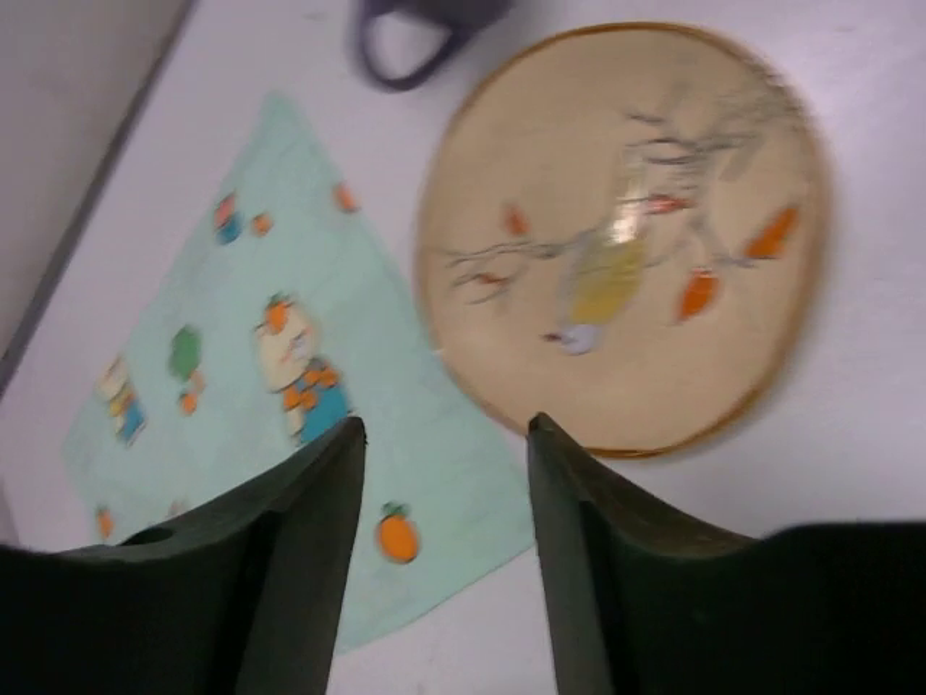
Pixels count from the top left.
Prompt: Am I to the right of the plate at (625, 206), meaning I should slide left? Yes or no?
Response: no

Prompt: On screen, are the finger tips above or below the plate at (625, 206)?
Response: below

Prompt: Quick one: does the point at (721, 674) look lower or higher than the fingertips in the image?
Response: lower

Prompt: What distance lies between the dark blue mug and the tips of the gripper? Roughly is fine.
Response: approximately 24 centimetres

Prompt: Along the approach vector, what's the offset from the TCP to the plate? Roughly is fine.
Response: approximately 14 centimetres

